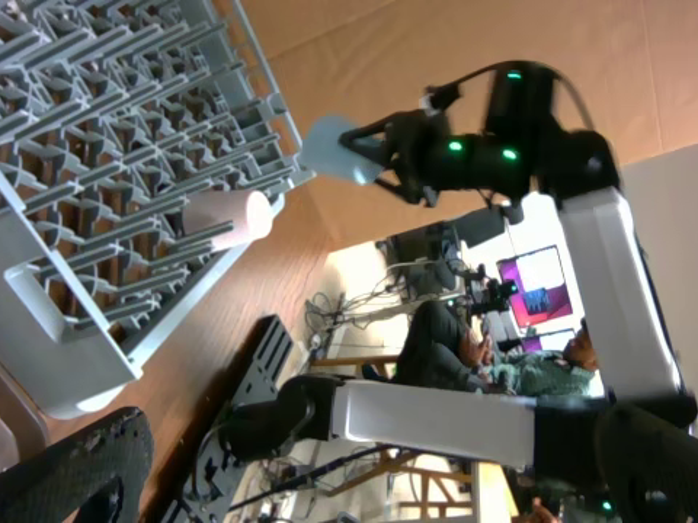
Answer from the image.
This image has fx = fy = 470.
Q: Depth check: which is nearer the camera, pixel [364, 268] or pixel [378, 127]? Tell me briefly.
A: Looks like pixel [378, 127].
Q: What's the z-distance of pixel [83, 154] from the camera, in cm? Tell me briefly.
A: Around 48.1 cm.
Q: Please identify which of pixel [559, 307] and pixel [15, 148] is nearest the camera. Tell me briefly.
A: Should be pixel [15, 148].
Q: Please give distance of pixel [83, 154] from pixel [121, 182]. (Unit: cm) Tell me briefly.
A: Roughly 4.2 cm.
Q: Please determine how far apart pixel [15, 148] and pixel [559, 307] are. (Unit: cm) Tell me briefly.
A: 296.1 cm or so.
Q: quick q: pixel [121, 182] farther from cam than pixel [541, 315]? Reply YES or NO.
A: NO
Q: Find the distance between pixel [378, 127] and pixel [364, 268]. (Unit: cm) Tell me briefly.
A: 238.4 cm
